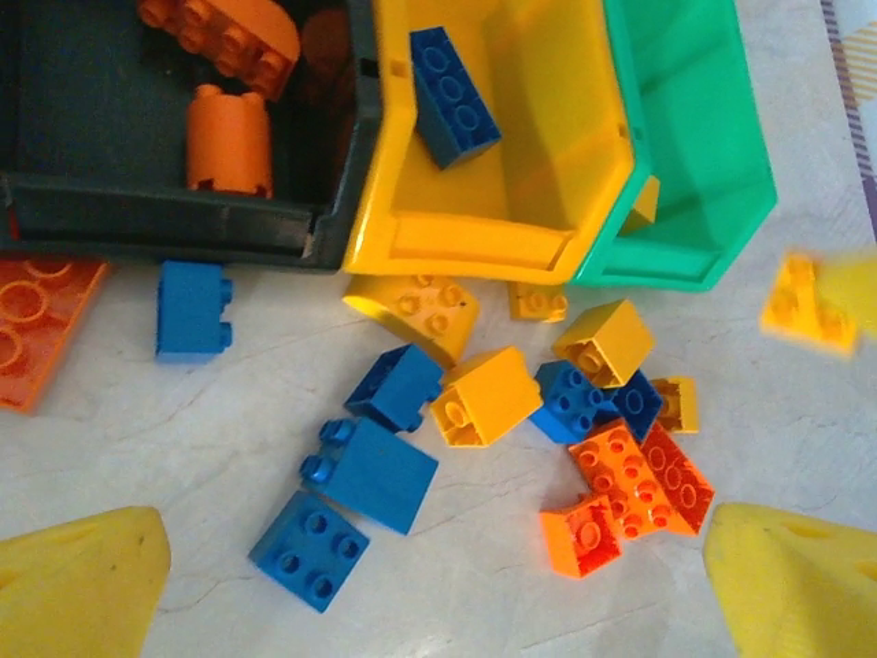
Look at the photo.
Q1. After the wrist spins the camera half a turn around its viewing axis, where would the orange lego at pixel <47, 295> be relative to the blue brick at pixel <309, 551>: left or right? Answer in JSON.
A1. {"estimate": "right"}

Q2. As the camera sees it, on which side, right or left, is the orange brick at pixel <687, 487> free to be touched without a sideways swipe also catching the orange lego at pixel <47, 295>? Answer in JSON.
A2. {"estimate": "right"}

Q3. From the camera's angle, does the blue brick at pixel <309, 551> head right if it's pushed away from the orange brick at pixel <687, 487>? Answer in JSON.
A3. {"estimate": "no"}

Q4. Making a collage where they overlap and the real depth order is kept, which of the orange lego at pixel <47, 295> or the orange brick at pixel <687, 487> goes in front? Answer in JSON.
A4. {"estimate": "the orange lego"}

